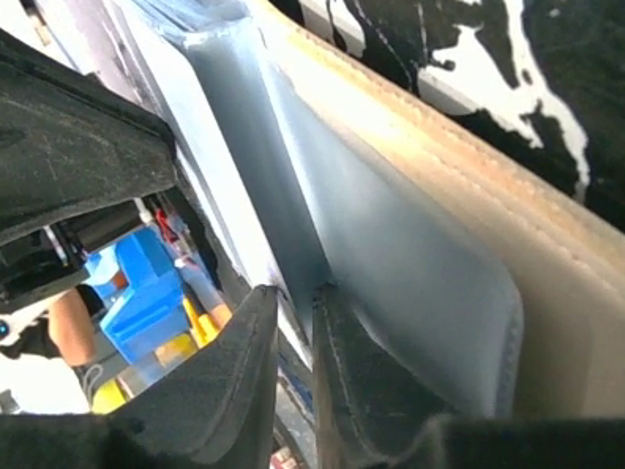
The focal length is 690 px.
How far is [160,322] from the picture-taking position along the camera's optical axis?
2.906ft

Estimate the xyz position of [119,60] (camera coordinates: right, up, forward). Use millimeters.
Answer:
(-88, 79, 306)

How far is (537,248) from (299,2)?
0.171 feet

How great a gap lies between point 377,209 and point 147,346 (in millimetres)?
829

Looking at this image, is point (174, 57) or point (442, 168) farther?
point (174, 57)

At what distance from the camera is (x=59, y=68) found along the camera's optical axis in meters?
0.153

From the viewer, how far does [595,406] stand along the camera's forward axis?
6.8cm

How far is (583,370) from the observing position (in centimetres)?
6.7

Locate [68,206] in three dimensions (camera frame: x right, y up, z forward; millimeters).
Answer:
(-58, 7, 162)

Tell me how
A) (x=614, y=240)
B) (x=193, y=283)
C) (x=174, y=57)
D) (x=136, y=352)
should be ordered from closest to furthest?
(x=614, y=240)
(x=174, y=57)
(x=193, y=283)
(x=136, y=352)

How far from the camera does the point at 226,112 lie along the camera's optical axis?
0.365 ft

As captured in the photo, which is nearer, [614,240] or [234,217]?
[614,240]

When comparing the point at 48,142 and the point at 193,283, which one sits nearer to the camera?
the point at 48,142

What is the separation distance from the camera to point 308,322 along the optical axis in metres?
0.143

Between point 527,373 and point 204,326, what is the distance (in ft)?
2.361

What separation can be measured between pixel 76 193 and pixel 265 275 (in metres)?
0.051

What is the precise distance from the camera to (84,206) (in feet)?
0.537

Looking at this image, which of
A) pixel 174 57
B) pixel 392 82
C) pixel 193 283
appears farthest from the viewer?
pixel 193 283

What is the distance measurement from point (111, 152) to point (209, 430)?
9.9 centimetres

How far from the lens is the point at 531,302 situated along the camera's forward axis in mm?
70

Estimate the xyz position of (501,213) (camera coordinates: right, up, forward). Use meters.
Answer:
(0.018, 0.002, 0.067)

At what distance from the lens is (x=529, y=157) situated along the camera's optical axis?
0.068 metres
